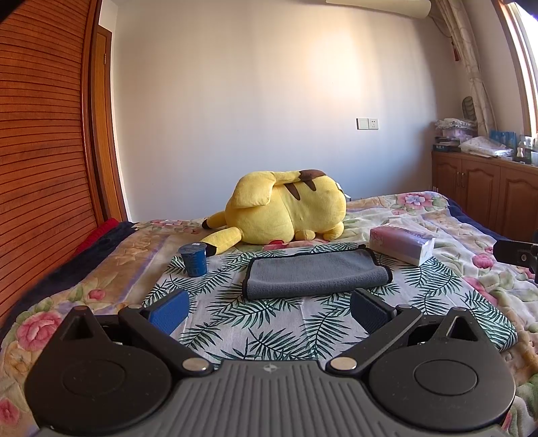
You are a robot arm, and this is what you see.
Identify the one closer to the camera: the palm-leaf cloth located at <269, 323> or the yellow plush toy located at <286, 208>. The palm-leaf cloth
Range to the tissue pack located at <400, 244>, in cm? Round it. 52 centimetres
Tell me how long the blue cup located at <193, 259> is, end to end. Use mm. 78 millimetres
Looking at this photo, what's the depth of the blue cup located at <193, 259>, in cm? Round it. 53 centimetres
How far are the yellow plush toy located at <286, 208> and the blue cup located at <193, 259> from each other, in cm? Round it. 33 centimetres
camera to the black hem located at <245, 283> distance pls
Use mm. 457 millimetres
